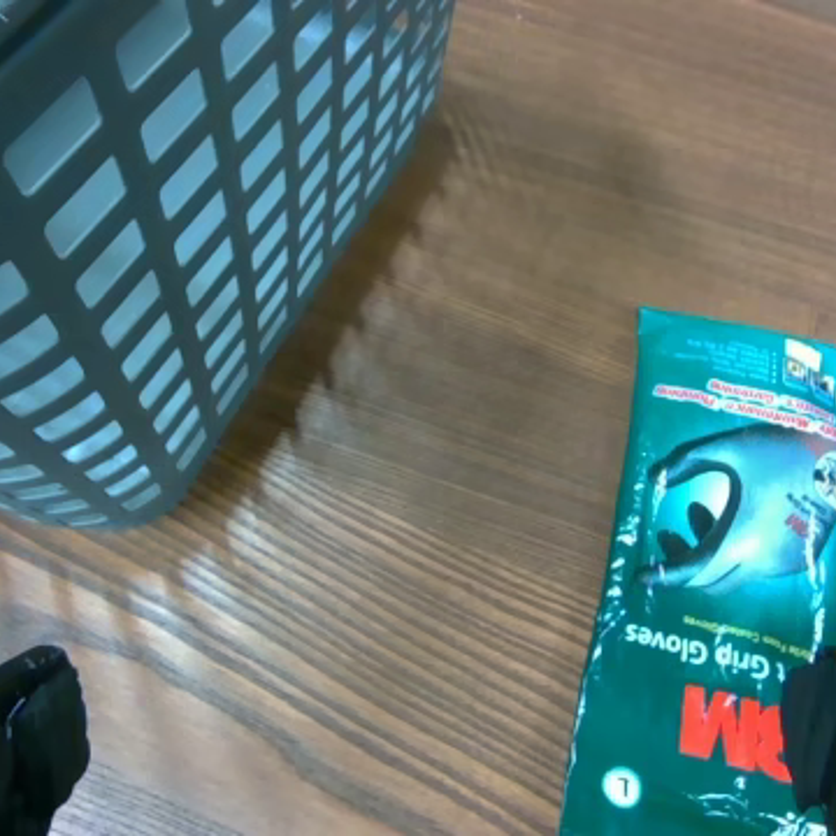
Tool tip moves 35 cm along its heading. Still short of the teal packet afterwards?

No

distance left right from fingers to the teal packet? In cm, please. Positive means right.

+13.8

